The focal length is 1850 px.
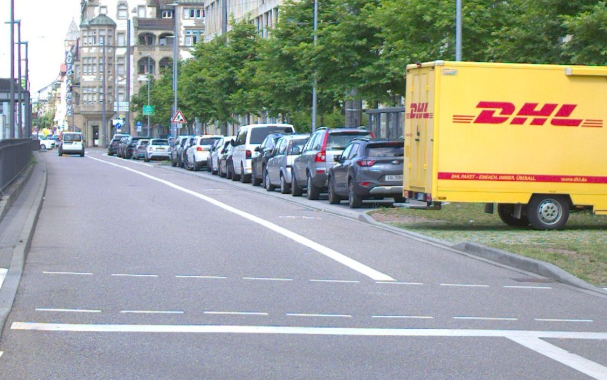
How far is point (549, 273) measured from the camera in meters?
19.0

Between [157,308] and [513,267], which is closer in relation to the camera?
[157,308]

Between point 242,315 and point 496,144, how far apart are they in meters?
17.7

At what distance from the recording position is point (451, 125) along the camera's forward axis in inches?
1208

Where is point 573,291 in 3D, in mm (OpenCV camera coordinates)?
(2446, 915, 16815)

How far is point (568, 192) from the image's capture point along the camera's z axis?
3120 centimetres

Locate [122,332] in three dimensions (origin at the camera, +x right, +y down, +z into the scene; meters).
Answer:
(-1.22, 0.95, 12.40)

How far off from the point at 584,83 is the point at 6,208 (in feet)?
36.1

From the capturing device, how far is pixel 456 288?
16575mm

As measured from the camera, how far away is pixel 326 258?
1979 cm

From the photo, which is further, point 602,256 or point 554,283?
point 602,256

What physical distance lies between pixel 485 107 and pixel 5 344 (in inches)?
785

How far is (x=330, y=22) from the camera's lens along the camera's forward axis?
64692mm

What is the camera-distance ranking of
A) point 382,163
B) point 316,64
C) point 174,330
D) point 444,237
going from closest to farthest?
point 174,330 < point 444,237 < point 382,163 < point 316,64

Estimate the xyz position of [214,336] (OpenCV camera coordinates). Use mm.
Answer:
(-590, 963, 12224)

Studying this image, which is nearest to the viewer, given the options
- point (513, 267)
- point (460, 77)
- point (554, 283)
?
point (554, 283)

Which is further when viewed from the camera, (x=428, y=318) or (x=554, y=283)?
(x=554, y=283)

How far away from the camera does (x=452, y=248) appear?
22.2m

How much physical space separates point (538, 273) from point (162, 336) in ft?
24.7

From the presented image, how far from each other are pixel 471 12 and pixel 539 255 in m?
27.8

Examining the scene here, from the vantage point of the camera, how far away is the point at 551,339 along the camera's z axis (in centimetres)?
1260

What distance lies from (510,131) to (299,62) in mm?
43446

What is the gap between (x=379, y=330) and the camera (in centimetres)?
1290
